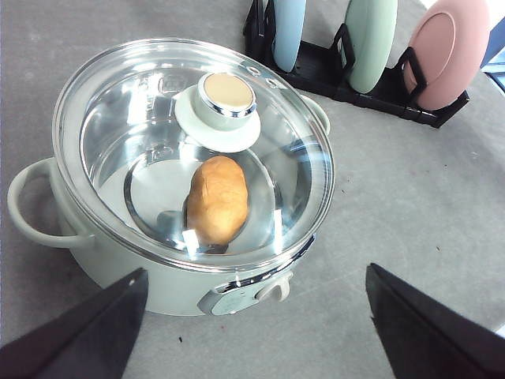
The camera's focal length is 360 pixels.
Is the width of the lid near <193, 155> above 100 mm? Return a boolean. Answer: true
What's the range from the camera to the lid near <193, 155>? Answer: 43.0 cm
